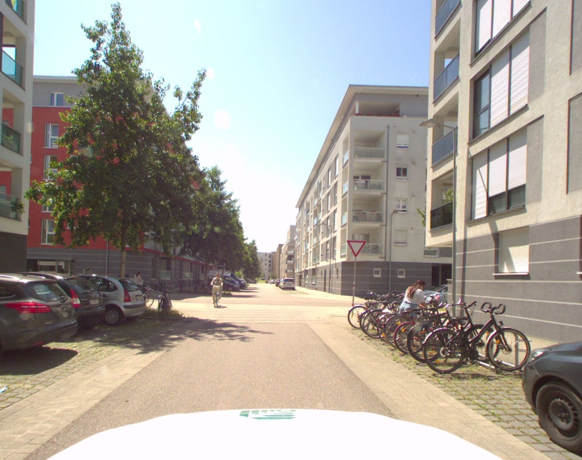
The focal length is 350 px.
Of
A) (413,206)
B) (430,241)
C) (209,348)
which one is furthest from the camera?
(413,206)

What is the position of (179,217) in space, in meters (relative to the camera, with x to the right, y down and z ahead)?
(-4.63, -0.49, 14.22)

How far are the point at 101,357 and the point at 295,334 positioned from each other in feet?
15.8

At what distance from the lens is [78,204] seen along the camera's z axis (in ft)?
39.9

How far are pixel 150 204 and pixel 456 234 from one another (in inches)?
470

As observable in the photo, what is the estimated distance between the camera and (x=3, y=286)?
5.42 meters

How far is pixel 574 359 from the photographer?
3.19 m

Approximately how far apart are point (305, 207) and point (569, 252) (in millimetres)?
57716

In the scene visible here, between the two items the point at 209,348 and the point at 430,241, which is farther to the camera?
the point at 430,241

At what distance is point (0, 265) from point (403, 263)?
91.6 feet

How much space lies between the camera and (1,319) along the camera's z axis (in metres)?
5.17

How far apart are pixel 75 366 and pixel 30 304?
1.26 metres

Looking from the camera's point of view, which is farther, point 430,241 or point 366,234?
point 366,234

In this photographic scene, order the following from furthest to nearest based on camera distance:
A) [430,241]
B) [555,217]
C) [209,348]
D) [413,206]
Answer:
[413,206], [430,241], [555,217], [209,348]

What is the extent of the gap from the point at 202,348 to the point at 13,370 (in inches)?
131

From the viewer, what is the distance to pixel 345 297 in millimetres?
29558

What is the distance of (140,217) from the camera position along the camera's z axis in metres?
13.2

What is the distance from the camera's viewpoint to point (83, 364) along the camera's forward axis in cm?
557

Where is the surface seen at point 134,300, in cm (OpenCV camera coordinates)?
(-491, 218, 1035)

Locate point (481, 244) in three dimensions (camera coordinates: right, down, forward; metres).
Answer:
(6.31, 0.56, 12.38)

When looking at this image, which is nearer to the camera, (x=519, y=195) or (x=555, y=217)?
(x=555, y=217)

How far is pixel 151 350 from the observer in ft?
22.8

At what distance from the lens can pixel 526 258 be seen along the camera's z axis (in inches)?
413
